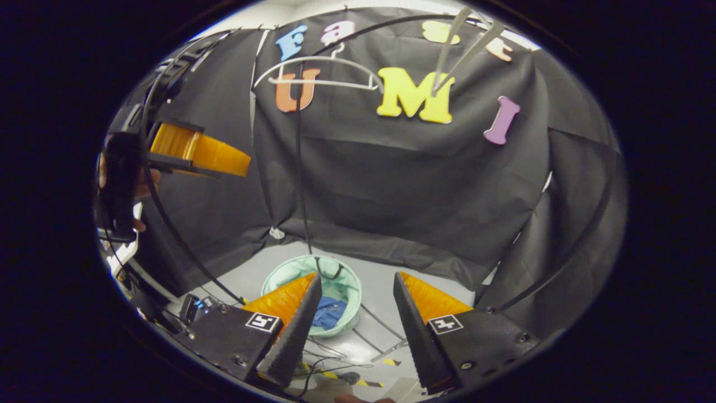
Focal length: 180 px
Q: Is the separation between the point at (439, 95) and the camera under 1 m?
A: Yes.
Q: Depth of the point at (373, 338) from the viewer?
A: The point at (373, 338) sits about 0.873 m away.
